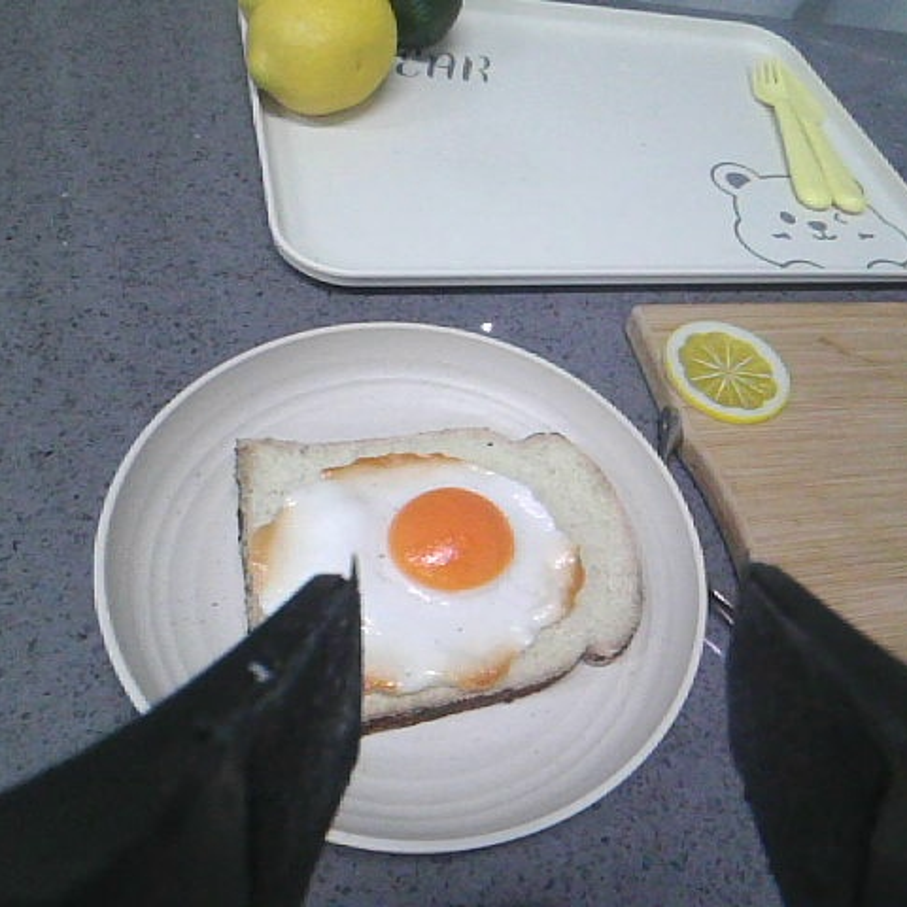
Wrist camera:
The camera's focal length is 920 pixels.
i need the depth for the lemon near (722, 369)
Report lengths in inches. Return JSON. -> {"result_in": 16.1}
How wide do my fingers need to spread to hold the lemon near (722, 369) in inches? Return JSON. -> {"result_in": 2.3}
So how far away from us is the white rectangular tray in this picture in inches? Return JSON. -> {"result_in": 21.0}
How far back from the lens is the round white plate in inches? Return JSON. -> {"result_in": 11.1}
